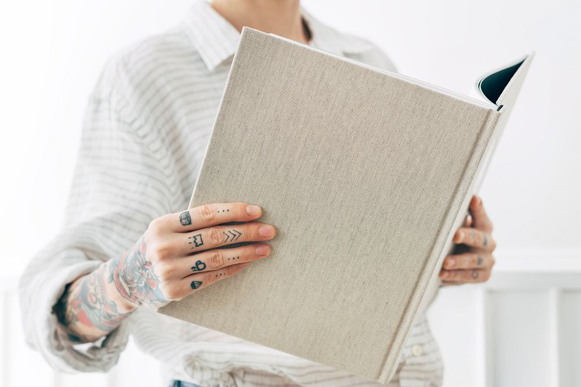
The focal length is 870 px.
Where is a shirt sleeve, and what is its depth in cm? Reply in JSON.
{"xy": [97, 220], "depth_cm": 86.0}
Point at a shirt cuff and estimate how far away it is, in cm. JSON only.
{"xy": [49, 322], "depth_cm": 82.1}
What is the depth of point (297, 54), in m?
0.701
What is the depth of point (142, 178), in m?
0.865
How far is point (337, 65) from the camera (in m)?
0.701
